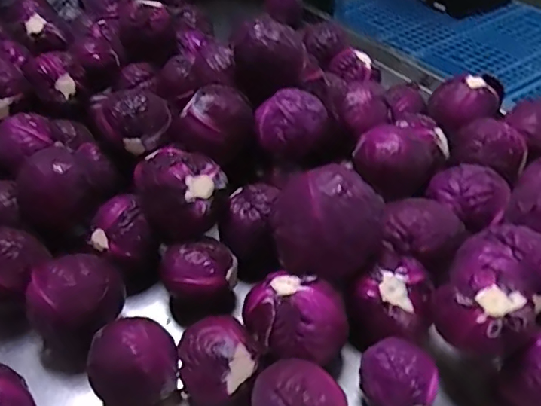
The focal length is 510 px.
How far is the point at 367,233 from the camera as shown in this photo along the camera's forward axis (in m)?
0.639

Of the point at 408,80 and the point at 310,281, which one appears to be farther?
the point at 408,80

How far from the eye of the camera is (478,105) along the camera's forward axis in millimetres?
954

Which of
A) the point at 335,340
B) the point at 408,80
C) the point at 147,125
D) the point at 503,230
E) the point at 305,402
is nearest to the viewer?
the point at 305,402

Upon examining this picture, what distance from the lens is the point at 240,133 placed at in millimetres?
768

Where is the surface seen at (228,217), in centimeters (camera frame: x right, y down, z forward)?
(-5.9, 2.0, 71.3)

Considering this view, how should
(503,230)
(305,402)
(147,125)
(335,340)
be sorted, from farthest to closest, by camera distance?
(147,125) → (503,230) → (335,340) → (305,402)

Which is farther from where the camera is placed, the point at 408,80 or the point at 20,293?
the point at 408,80

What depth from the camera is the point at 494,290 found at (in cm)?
56.4

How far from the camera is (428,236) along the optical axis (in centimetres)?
70.2

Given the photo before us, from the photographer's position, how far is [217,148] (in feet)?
2.502

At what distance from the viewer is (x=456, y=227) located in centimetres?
71.6

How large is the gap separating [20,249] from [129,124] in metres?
0.251

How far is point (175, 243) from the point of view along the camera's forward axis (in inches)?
27.77

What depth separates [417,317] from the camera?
0.622 m

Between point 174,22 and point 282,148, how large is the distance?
542 millimetres

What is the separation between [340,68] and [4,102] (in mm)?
638

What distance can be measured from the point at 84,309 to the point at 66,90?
0.430 meters

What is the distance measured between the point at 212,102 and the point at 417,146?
0.996 feet

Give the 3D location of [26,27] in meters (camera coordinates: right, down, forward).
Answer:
(-0.465, -0.335, 0.956)

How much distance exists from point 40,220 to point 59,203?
5.3 centimetres

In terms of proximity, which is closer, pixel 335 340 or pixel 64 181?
pixel 335 340

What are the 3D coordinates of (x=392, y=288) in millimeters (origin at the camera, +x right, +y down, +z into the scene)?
(148, 104, 633)
